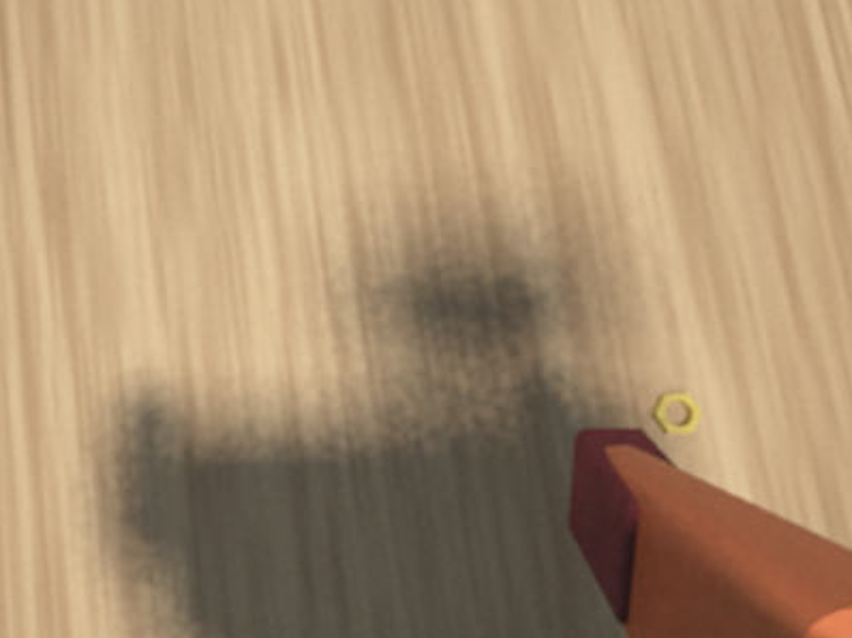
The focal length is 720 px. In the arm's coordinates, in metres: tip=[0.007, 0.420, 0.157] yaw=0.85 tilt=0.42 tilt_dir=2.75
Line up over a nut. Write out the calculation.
Nut: at (686, 422)
Going straight down, the gripper lands at: (354, 436)
Error right in the picture ≈ 0.083 m
Error up in the picture ≈ 0.002 m
Picture right, in the arm's axes = (cos(yaw), sin(yaw)) = (cos(0.85), sin(0.85)) = (0.660, 0.751)
Picture up, in the arm's axes = (-sin(yaw), cos(yaw)) = (-0.751, 0.660)
Move = error right × picture right + error up × picture up = 0.083 × (0.660, 0.751) + 0.002 × (-0.751, 0.660) = (0.053, 0.064) m
New position = tip + move = (0.007, 0.420) + (0.053, 0.064) = (0.060, 0.484) m
Length of the move = √(0.053² + 0.064²) = 0.083 m
Lined up before the move (within 0.02 m)? 0.083 ≥ 0.02, so no
